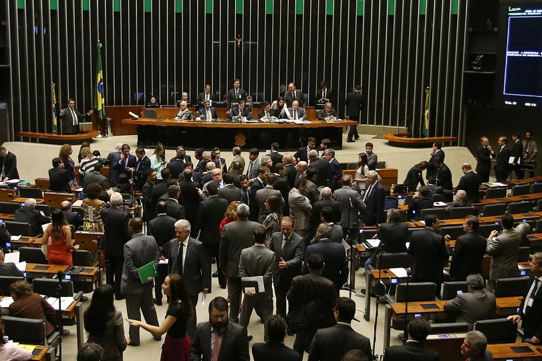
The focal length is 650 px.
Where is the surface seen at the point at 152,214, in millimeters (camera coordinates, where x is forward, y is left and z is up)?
(9076, 1668, -475)

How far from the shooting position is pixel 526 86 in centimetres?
1464

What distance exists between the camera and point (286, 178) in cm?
953

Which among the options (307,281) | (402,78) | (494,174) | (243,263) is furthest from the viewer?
(402,78)

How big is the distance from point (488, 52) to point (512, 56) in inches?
78.7

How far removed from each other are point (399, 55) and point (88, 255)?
41.7 feet

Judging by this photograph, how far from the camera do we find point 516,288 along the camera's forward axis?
688 centimetres

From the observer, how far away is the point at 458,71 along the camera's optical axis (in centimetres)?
1725

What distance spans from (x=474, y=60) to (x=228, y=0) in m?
7.15

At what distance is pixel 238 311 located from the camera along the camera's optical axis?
7028mm

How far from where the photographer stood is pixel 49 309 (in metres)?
5.56

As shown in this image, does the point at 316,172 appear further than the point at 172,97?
No

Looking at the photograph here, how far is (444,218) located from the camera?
9599 mm

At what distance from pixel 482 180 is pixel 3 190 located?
9.21 metres

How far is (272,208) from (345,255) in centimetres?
122

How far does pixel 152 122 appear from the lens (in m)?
15.0

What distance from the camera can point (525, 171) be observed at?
50.0ft

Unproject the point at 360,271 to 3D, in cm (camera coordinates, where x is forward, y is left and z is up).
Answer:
(913, -124, -126)

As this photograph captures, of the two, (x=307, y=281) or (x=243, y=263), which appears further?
(x=243, y=263)

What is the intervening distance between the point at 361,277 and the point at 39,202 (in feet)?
16.8

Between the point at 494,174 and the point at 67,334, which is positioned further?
the point at 494,174

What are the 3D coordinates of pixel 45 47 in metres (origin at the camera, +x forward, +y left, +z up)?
(16.80, 5.97, 3.52)

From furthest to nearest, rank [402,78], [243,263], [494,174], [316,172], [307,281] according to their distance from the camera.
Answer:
[402,78] → [494,174] → [316,172] → [243,263] → [307,281]
